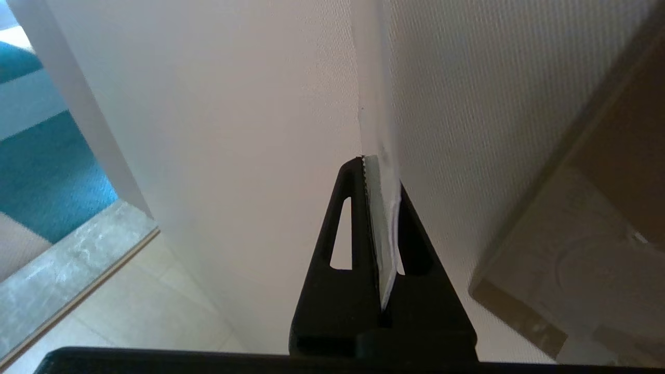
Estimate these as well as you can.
Operator: Pixel (x=118, y=239) is how far from the camera in centimeters?
Robot: 118.3 cm
Operator: Depth check: which is nearer the camera, pixel (x=21, y=95) or pixel (x=53, y=289)?
Robot: Pixel (x=53, y=289)
Operator: Does pixel (x=95, y=192) lie farther from the camera than pixel (x=167, y=323)?
Robot: Yes
Operator: What distance separates pixel (x=53, y=289) from pixel (x=56, y=288) in centimeters?
Robot: 0.7 cm
Operator: Measure the straight-line distance from pixel (x=95, y=192) to pixel (x=36, y=175). Give it in centimeters.
Robot: 30.8 cm
